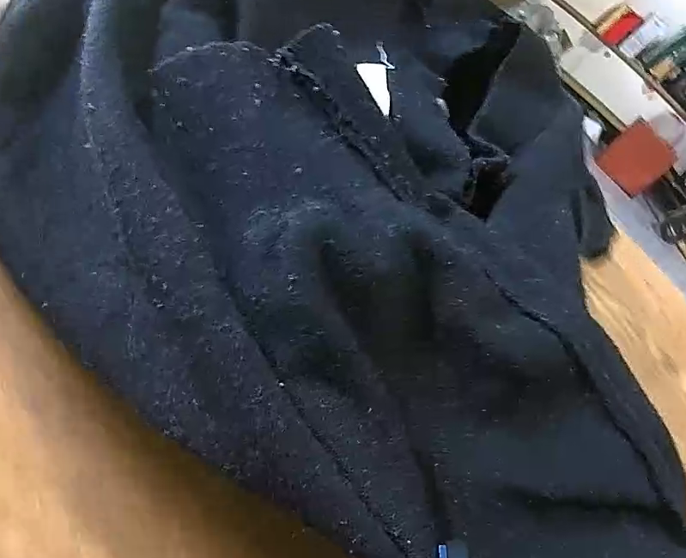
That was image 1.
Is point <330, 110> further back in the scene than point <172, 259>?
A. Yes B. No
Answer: A
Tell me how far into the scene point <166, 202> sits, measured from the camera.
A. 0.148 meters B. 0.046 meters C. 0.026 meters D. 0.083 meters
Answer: A
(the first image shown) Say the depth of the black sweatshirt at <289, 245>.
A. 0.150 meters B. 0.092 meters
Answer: A
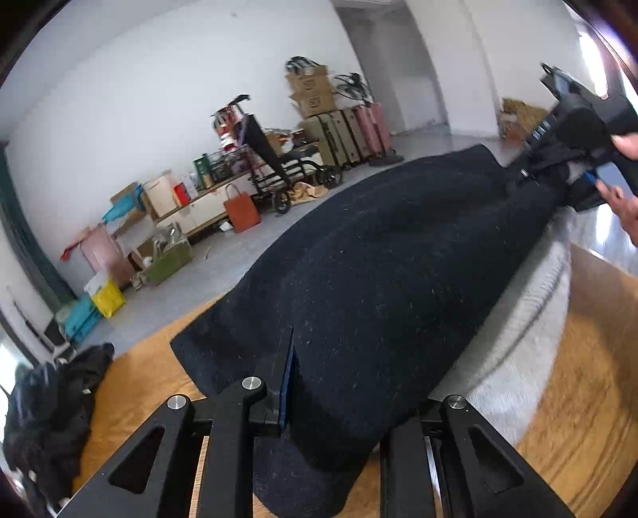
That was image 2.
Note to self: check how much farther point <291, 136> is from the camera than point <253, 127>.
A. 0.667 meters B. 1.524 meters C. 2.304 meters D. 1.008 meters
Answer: A
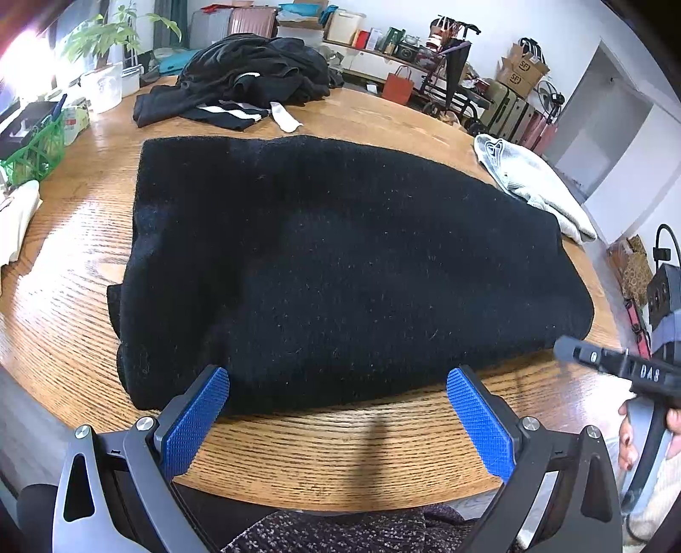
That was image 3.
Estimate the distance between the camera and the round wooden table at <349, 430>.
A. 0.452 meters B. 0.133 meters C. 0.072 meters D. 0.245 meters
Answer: B
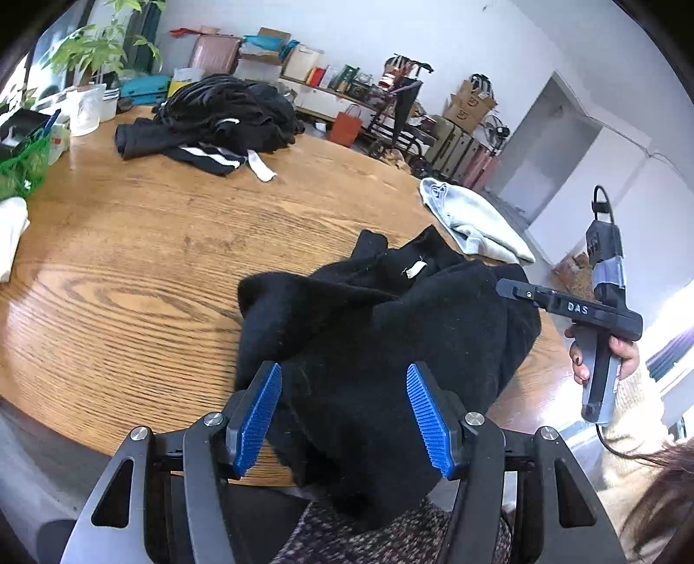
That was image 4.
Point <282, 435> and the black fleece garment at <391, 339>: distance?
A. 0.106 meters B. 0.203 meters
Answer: A
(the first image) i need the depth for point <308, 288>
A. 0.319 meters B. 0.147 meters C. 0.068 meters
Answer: B
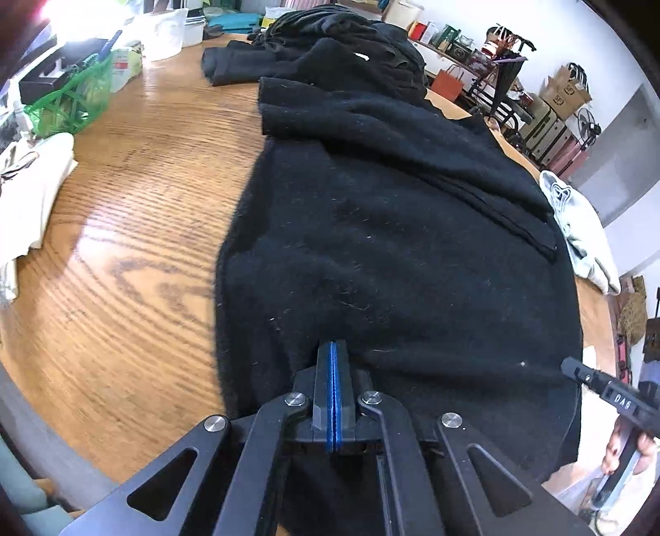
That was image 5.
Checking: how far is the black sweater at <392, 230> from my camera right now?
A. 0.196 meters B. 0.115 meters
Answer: A
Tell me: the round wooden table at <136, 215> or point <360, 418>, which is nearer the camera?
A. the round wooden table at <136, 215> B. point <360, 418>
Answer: B
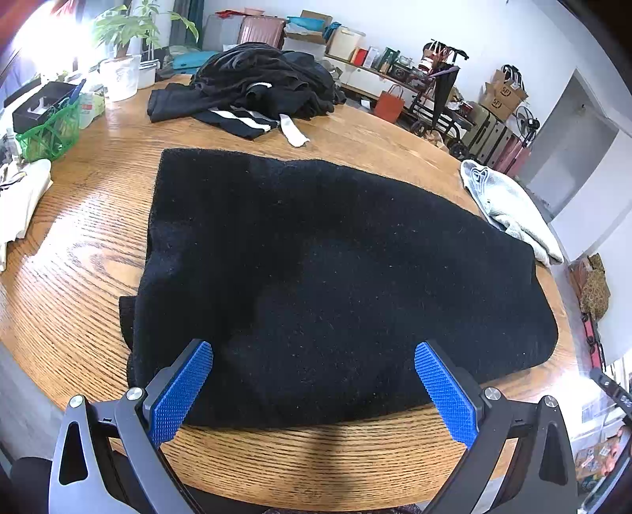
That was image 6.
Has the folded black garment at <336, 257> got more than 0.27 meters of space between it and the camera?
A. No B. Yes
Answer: A
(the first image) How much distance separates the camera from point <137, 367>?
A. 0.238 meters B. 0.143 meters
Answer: B
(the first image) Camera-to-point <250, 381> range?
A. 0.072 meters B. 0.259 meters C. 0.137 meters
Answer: C
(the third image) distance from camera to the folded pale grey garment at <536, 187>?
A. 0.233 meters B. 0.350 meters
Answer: B
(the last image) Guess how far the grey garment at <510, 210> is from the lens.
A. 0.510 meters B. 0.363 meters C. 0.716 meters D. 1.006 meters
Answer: B
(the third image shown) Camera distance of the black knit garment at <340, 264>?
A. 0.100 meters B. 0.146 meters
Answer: B
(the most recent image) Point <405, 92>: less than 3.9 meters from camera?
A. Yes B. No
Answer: A
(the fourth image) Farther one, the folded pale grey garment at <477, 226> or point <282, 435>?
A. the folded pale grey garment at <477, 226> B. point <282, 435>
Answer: A
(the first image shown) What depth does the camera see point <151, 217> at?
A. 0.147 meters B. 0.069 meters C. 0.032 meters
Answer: A
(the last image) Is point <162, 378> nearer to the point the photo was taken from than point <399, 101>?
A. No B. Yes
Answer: B
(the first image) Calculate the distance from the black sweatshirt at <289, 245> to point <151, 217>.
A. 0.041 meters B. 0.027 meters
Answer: A
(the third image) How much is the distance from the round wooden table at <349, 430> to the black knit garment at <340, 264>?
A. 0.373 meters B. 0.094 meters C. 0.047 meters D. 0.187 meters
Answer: B
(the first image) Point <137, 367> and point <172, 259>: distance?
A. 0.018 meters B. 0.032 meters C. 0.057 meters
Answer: B
